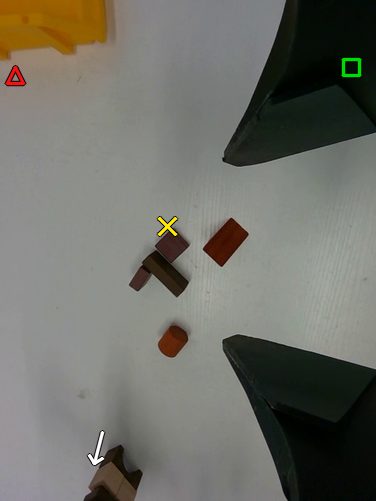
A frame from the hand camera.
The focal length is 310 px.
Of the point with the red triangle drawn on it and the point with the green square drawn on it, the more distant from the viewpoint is the point with the red triangle drawn on it.
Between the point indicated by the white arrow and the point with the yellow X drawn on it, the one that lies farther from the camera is the point indicated by the white arrow.
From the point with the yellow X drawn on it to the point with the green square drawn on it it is 0.32m.
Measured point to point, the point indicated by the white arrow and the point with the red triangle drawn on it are 0.57m apart.
